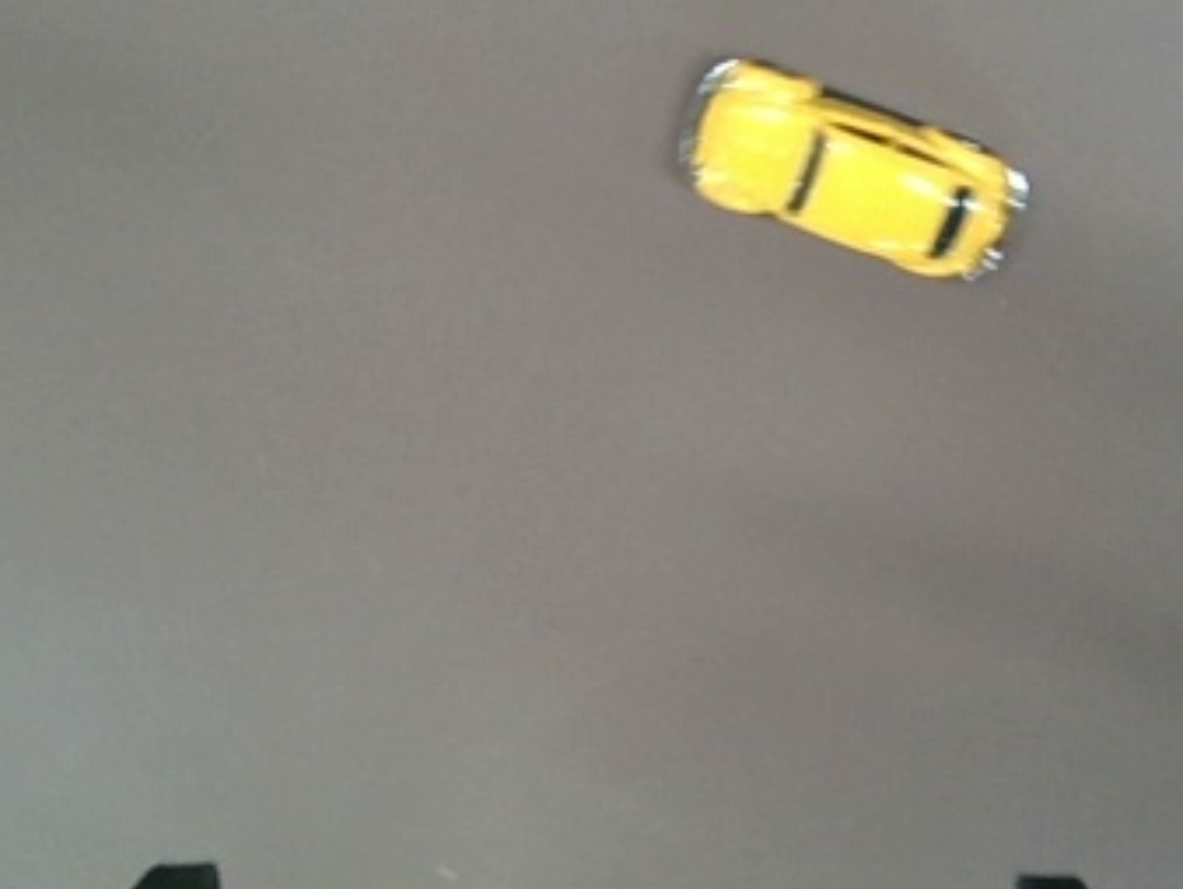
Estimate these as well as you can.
Relative to the camera, the yellow beetle car near (x=908, y=194) sits at a depth of 43.1 centimeters.
The yellow beetle car near (x=908, y=194) has a width of 4.5 centimeters.
A ruler laid along the yellow beetle car near (x=908, y=194) would read about 11.3 centimeters.
